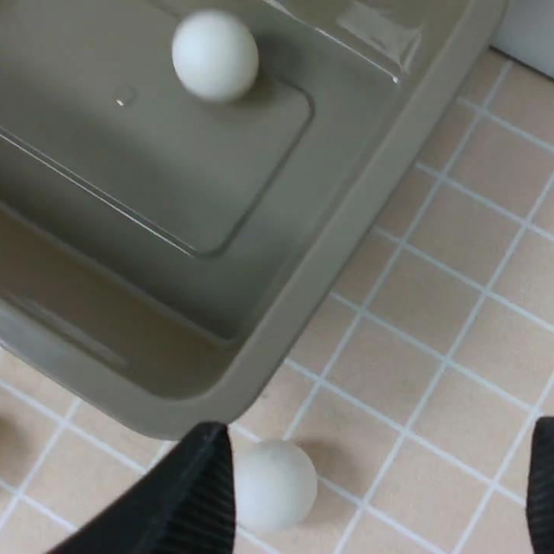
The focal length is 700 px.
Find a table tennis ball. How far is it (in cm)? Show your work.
Location: (213, 47)
Opposite edges: (172, 56), (258, 56)
Size in pixels = 258 - 172 = 86 px
Actual size ≈ 3.9 cm
Depth = focal length · actual size / size in pixels = 700 · 3.9 / 86 = 31.7 cm
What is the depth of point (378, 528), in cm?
32.6
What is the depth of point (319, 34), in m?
0.36
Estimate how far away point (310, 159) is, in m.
0.35
